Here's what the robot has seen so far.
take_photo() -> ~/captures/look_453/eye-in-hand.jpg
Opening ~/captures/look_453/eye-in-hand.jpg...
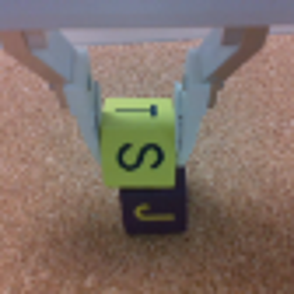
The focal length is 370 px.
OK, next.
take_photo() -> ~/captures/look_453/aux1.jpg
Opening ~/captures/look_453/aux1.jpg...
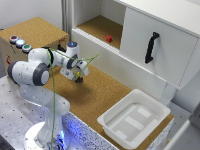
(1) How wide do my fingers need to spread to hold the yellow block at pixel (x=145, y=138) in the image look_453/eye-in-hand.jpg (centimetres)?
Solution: 3.4 cm
